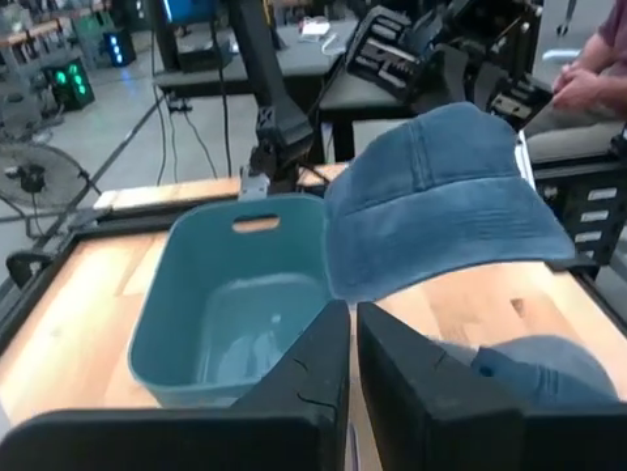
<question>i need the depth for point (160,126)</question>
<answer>About 400.1 cm.</answer>
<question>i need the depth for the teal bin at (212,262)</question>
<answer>About 55.7 cm.</answer>
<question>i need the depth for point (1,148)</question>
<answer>About 236.6 cm.</answer>
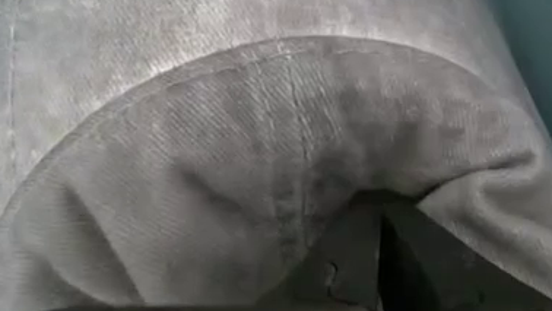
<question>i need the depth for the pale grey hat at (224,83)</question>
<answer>About 8.4 cm.</answer>
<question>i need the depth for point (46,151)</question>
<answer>About 9.0 cm.</answer>
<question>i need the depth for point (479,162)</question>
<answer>About 9.4 cm.</answer>
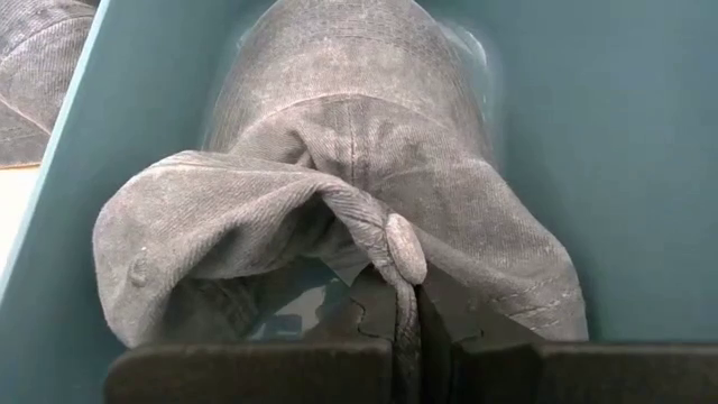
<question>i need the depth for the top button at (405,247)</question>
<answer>About 9.0 cm.</answer>
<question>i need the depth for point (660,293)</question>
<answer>About 10.3 cm.</answer>
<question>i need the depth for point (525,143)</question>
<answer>About 17.4 cm.</answer>
